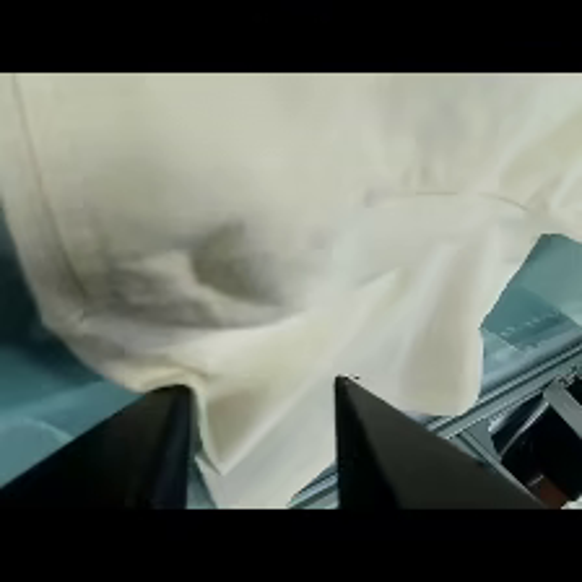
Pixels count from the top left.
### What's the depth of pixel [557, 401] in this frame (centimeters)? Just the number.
53.4

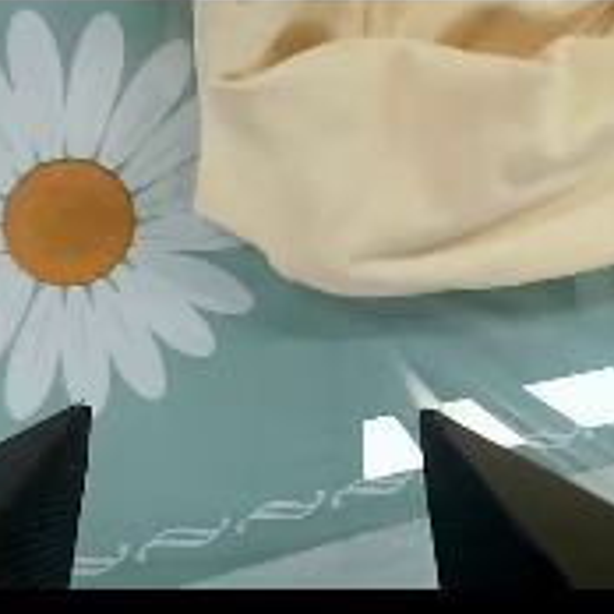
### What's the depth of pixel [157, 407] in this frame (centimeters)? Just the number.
27.7

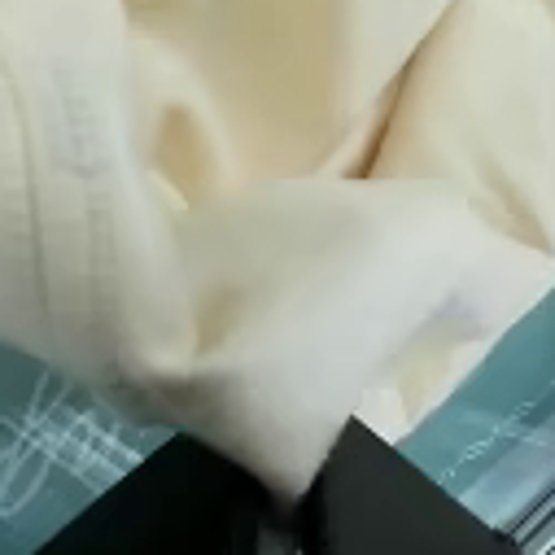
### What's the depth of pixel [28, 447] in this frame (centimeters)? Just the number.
22.2

